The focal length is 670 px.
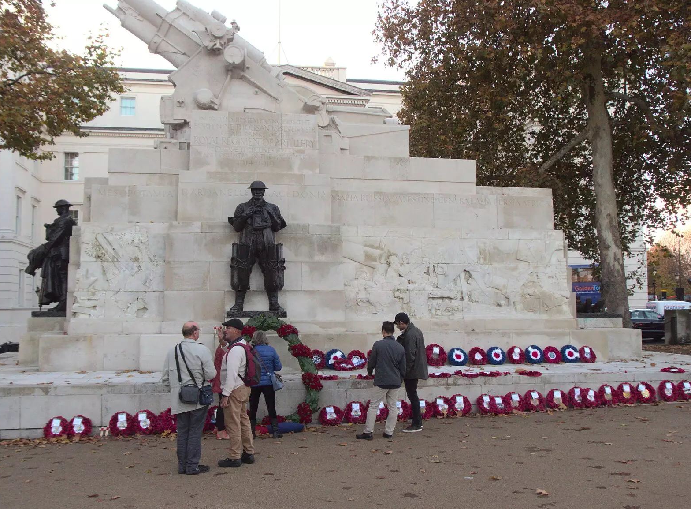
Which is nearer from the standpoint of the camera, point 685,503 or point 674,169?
point 685,503

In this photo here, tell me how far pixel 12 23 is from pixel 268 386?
15.9 m

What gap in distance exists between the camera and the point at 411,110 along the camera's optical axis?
1031 inches

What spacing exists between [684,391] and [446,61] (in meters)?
15.0

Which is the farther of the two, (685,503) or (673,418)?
(673,418)

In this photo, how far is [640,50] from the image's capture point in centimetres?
2229

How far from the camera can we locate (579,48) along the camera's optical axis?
73.7ft

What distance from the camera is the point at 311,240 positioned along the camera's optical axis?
1355 centimetres

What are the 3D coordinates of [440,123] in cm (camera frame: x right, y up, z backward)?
(353, 485, -2479)

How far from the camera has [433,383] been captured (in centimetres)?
1105

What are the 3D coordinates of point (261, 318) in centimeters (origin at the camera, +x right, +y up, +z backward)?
(-142, -109, -1137)

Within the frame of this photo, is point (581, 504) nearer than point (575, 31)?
Yes

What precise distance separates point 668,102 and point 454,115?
7.31m

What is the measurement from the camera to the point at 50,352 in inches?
478

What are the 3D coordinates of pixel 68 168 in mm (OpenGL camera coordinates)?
(-18309, 5686, -44300)

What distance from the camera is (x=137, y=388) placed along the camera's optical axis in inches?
395

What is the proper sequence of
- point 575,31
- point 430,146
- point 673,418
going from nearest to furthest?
point 673,418 → point 575,31 → point 430,146

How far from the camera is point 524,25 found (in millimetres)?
21162

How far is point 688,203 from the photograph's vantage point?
82.7 feet

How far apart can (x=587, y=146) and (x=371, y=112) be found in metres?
13.9

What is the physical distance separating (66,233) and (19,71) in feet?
33.3

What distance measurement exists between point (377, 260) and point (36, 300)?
34.3 metres

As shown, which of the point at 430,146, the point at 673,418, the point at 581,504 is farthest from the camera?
the point at 430,146
